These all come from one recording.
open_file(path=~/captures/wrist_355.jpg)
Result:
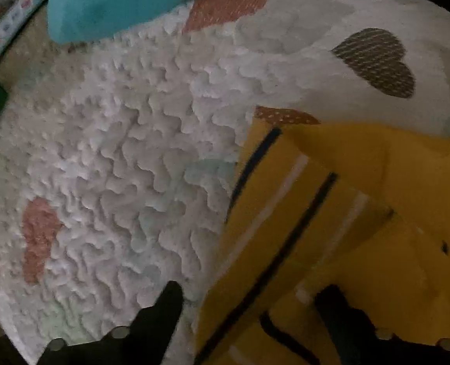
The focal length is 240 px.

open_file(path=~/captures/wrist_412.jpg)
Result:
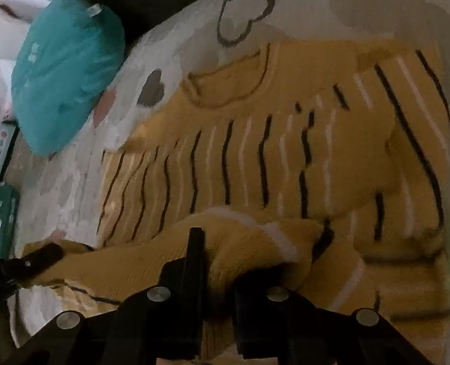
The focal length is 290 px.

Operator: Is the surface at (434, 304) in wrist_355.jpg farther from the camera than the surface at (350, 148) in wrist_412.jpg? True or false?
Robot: false
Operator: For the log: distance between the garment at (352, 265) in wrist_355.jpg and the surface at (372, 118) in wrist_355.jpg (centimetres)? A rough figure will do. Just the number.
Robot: 11
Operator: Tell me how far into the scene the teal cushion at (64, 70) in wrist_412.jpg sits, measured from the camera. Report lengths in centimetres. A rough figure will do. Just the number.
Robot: 51
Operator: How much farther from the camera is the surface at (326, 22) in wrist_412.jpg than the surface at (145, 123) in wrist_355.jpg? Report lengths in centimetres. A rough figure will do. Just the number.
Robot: 10
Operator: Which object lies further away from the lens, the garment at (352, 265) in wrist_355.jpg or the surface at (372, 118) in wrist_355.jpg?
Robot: surface at (372, 118) in wrist_355.jpg
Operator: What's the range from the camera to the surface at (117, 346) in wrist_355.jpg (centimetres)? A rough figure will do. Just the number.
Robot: 6
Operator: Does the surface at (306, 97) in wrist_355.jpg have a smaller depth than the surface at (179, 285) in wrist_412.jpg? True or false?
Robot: false
